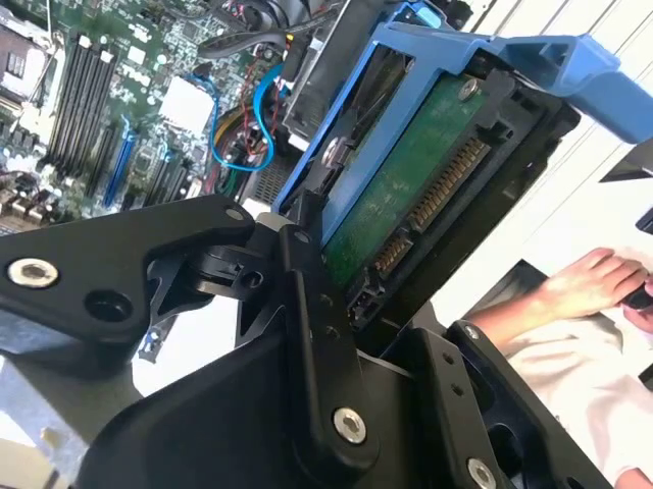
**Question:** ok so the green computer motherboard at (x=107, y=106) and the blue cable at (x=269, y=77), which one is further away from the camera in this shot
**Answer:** The green computer motherboard

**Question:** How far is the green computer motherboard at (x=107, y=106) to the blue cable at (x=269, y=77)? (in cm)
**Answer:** 20.7 centimetres

